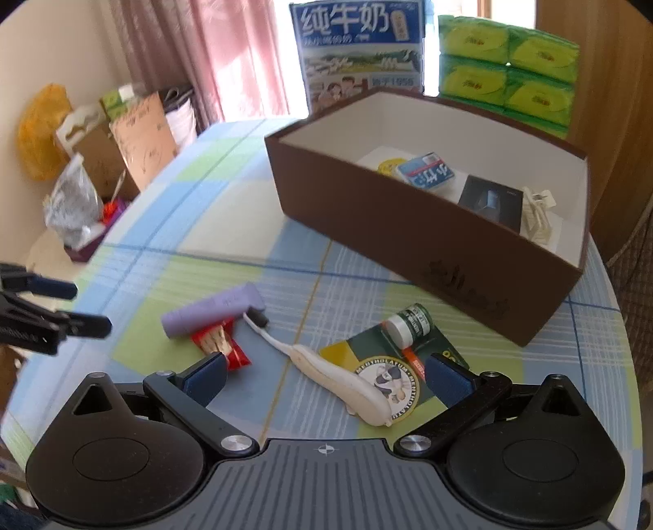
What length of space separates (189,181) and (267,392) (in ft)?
1.47

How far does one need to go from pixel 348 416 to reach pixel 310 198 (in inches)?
9.25

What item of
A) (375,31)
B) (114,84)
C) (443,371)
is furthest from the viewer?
(114,84)

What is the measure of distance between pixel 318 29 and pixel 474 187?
1.204 ft

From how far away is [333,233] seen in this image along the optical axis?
1.186 feet

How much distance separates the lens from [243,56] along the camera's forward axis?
1216 millimetres

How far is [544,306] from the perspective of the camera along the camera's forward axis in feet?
0.67

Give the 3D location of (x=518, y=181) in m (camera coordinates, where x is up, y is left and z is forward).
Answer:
(0.149, -0.285, 0.370)

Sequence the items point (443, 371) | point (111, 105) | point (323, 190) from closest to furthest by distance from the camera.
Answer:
point (443, 371) < point (323, 190) < point (111, 105)

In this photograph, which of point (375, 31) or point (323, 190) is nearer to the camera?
point (323, 190)

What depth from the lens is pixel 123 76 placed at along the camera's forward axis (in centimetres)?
130.5

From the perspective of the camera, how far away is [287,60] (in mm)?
1201

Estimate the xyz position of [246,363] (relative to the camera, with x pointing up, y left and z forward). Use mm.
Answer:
(-73, 71, 260)

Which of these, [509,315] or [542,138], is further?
[542,138]

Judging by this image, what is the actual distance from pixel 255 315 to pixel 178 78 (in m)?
1.75

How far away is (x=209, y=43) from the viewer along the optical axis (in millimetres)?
1123

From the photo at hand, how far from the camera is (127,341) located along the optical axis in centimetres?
30.9

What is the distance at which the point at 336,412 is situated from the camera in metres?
0.24

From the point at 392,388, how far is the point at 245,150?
52.9 cm

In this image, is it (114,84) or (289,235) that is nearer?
(289,235)

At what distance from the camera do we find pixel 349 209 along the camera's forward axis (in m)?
0.31

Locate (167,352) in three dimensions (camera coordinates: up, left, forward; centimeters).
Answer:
(-7.8, 17.3, 29.6)

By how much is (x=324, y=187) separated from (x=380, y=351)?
0.574ft
